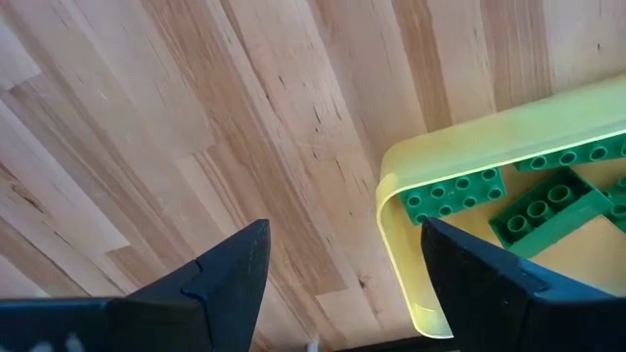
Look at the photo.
axial distance tip to the bright green block near (604, 150): 0.081 meters
axial distance tip to the yellow bin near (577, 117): 0.064 meters
the yellow bin L/R of the gripper: right
the bright green block near (604, 150) left-right offset from the jaws: right by 0.155 meters
Vertical end effector aim correction toward the yellow bin (wrist cam): up
